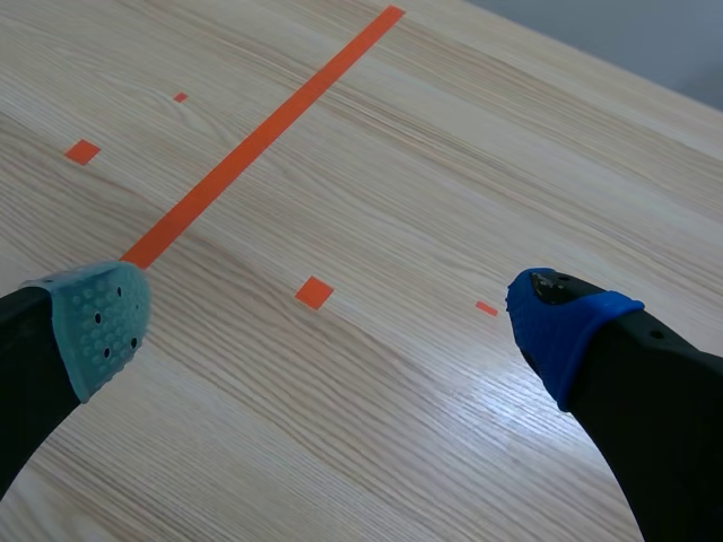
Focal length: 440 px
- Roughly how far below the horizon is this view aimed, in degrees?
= 62
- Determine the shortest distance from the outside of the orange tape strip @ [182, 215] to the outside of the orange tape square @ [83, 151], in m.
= 0.082
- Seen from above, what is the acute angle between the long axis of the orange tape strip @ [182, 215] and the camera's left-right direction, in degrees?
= 58
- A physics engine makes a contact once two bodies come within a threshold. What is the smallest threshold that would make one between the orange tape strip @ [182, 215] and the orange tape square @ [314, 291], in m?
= 0.097
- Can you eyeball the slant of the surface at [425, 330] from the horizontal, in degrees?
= 0
